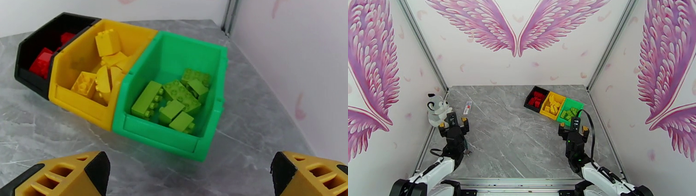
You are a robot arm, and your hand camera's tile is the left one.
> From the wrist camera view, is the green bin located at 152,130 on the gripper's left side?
Yes
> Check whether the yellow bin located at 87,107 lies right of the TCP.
No
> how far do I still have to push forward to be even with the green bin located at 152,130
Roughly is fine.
Around 10 cm forward.
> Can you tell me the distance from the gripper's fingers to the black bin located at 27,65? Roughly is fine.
About 36 cm straight-line.
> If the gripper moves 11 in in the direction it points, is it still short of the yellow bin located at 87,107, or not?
No
